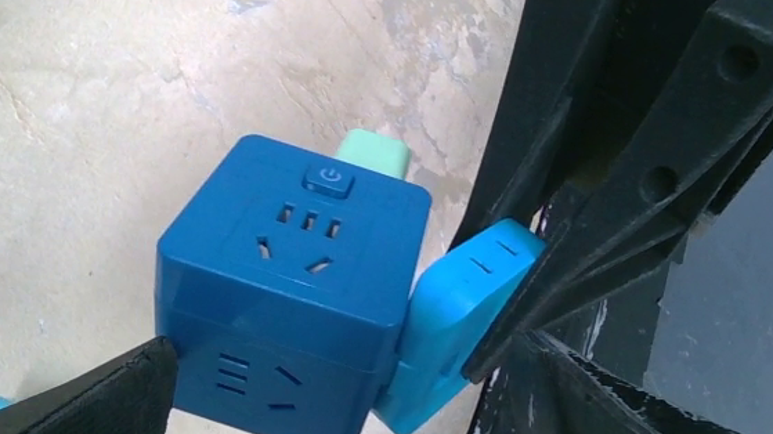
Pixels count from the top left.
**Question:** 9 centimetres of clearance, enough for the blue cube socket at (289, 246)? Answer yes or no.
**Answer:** yes

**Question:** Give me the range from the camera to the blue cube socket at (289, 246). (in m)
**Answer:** The blue cube socket at (289, 246) has a depth from the camera of 0.140 metres.

